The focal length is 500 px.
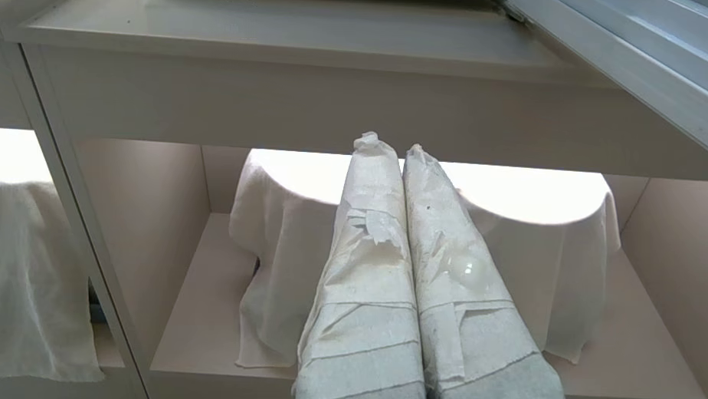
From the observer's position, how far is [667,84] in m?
0.280

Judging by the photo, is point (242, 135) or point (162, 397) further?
point (162, 397)

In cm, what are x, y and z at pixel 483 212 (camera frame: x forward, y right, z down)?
(64.1, 16.7, 1.7)

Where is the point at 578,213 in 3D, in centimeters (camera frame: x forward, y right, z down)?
(64.7, 29.4, 1.8)

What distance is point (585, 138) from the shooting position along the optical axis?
44.3 cm

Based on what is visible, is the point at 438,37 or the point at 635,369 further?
the point at 635,369

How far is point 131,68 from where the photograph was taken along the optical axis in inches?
16.25

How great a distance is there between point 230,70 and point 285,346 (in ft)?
1.478

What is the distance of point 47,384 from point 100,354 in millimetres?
106

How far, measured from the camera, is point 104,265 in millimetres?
579

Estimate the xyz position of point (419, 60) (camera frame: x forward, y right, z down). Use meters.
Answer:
(0.396, 0.052, -0.111)

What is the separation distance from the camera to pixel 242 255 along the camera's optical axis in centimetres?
88.4

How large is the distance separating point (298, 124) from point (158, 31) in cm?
13.4

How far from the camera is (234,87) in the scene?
42.0 cm

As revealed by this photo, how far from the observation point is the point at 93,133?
463mm

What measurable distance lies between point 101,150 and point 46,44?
0.156m

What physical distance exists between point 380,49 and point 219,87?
0.455 ft

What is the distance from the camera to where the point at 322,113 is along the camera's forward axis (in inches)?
17.11

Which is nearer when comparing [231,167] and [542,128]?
[542,128]

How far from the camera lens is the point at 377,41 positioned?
41.3cm

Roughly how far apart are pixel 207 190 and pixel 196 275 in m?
0.170
